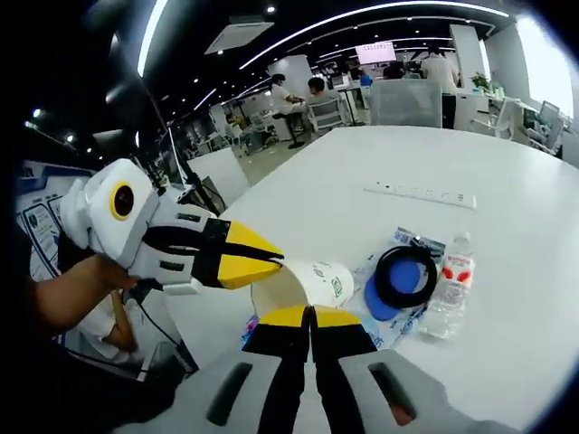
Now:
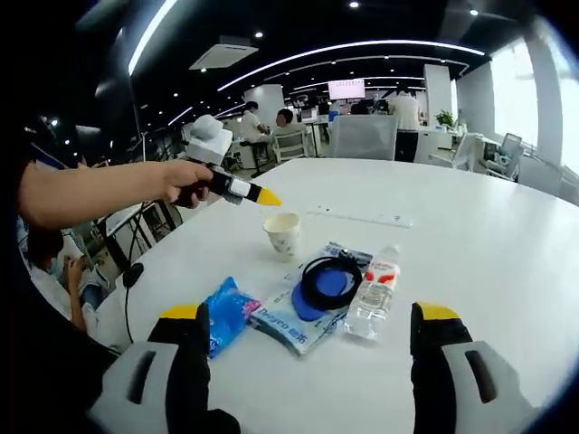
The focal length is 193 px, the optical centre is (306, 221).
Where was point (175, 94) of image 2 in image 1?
[196, 80]
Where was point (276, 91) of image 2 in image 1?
[301, 61]
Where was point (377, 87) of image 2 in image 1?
[405, 48]
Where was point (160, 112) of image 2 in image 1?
[183, 99]
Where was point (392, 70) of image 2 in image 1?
[417, 32]
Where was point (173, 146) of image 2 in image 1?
[203, 128]
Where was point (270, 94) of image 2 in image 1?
[295, 65]
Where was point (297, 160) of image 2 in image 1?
[339, 130]
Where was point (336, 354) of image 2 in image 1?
[410, 355]
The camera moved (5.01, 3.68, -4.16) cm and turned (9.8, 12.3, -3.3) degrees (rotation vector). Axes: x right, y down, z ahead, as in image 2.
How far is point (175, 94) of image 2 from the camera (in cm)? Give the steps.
Match in image 1: (196, 80)
Lens distortion: too large to triangulate
Estimated depth ≈ 345.7 cm
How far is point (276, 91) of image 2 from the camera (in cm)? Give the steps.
Match in image 1: (301, 61)
Lens distortion: too large to triangulate
Estimated depth ≈ 494.6 cm
